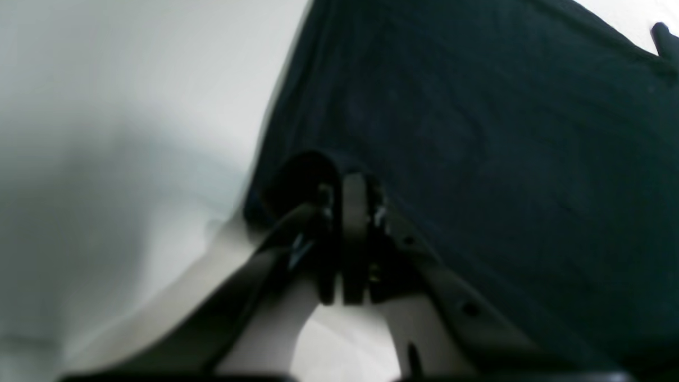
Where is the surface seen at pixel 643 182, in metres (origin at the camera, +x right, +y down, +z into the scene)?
(0.275, -0.007, 0.265)

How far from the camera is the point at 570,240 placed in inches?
9.06

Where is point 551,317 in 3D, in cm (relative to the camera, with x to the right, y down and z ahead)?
(13.7, 8.2, 19.1)

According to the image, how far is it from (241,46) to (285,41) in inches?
1.24

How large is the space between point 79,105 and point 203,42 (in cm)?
8.4

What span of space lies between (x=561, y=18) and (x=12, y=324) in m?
0.50

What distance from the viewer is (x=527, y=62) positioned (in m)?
0.28

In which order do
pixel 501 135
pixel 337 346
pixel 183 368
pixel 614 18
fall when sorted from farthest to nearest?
pixel 614 18 → pixel 501 135 → pixel 337 346 → pixel 183 368

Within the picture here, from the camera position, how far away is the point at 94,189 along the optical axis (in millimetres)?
176

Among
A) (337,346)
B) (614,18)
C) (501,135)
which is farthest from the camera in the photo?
(614,18)

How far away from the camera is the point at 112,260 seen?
6.53 inches

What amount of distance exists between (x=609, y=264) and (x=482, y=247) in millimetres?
114

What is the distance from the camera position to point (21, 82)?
0.576 feet

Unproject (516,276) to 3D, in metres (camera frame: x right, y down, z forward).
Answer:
(0.121, 0.059, 0.203)

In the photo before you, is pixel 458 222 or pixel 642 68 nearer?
pixel 458 222

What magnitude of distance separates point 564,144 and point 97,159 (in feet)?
1.14

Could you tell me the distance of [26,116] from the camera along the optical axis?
17.5 cm

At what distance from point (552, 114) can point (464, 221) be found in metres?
0.14

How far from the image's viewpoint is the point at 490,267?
201 mm

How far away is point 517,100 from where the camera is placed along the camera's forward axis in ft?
0.87

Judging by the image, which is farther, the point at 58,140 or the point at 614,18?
the point at 614,18

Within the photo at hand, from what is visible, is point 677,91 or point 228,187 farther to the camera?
point 677,91

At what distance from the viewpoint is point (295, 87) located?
0.717 feet
